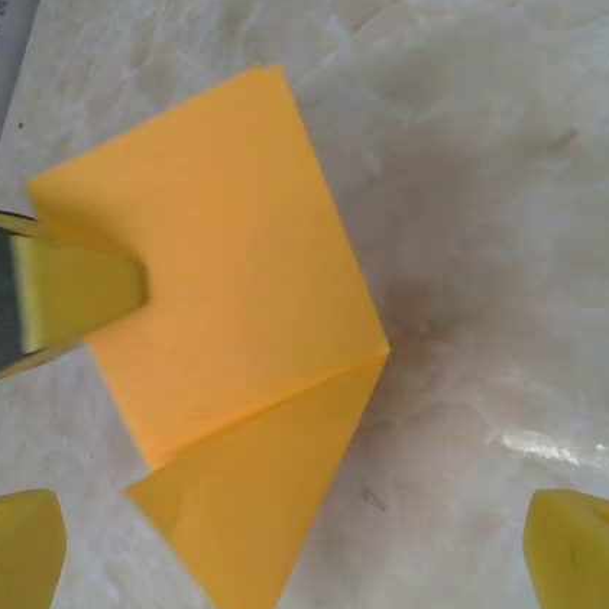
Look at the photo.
<question>If I'm looking through this camera, how far away is the orange-yellow paper sheet @ (x=242, y=375)?
(A) 59 centimetres
(B) 32 centimetres
(C) 17 centimetres
(D) 9 centimetres</question>
<answer>C</answer>
<question>Quick one: is the orange-yellow paper sheet @ (x=242, y=375) leftward of the tool tip?
(A) Yes
(B) No</question>
<answer>A</answer>
